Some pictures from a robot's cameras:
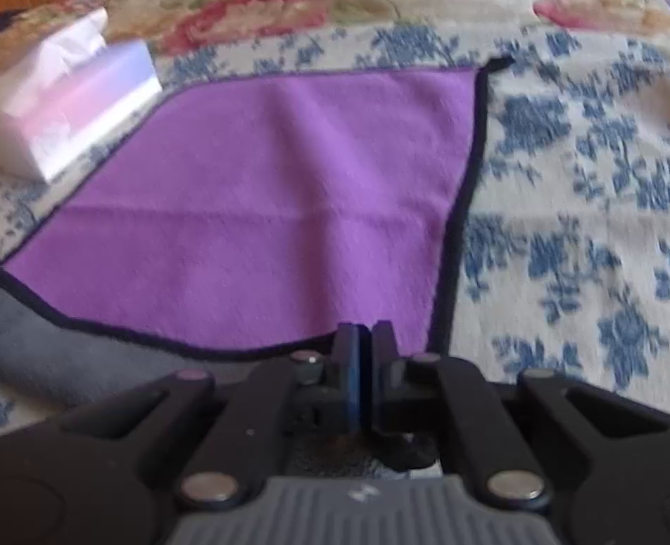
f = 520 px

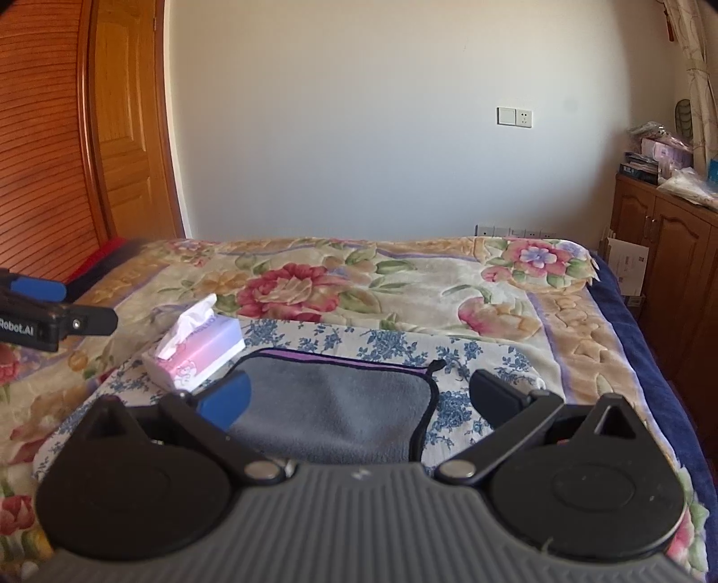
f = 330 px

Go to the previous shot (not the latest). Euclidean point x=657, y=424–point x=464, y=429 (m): 0.030
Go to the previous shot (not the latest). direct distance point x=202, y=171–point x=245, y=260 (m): 0.100
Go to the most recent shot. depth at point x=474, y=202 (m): 1.476
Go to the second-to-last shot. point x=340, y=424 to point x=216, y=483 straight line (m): 0.039
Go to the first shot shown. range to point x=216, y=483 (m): 0.059
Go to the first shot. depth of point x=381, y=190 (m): 0.263
